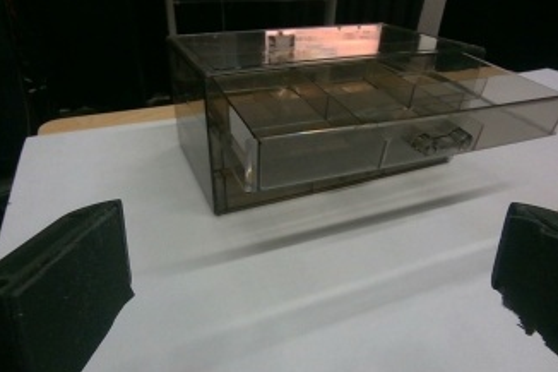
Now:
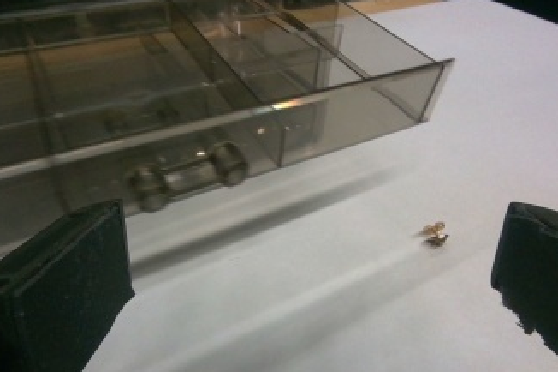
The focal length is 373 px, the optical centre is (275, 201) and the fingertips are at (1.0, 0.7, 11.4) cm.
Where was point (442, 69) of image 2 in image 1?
out of view
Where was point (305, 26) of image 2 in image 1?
[453, 79]
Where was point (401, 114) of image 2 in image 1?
[535, 129]
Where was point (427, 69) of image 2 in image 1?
[557, 98]
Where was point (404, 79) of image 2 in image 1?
[537, 105]
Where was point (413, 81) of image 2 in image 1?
[545, 106]
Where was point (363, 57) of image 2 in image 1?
[500, 96]
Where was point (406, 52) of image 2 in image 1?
[538, 90]
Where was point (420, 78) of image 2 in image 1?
[551, 104]
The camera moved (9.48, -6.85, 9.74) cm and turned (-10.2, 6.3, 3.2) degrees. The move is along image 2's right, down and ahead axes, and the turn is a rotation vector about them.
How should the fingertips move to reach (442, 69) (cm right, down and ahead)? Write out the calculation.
Match in image 1: out of view, so can't triangulate
Depth by eye ≈ 14.8 cm
Right of the camera = (x - centre x) * depth / focal length = (442 - 275) * 14.8 / 373 = 6.6 cm
Down from the camera = (y - centre y) * depth / focal length = (69 - 201) * 14.8 / 373 = -5.2 cm
From the fingertips = (right, down, depth) - fingertips = (6.6, -5.2, 14.8) - (1.0, 0.7, 11.4) = (5.6, -5.9, 3.4) cm
Between the fingers? no
